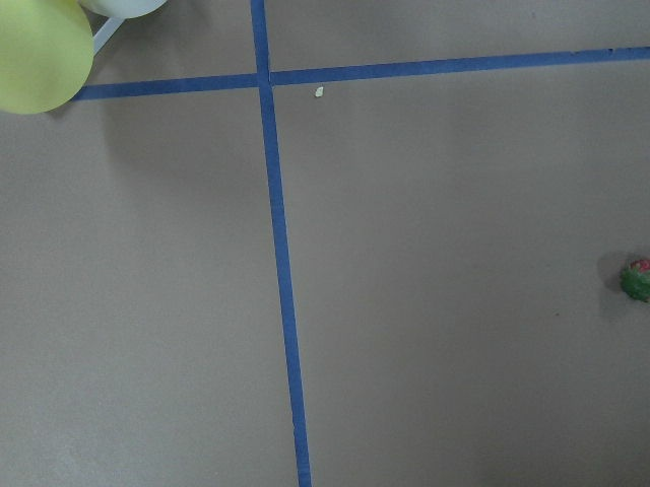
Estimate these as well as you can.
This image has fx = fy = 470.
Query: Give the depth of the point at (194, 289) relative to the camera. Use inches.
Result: 13.9
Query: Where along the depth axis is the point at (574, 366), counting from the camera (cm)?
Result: 38.2
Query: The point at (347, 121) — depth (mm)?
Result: 351
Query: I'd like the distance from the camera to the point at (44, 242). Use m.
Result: 0.341
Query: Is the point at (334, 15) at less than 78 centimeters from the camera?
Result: yes
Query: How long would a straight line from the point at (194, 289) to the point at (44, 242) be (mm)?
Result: 112
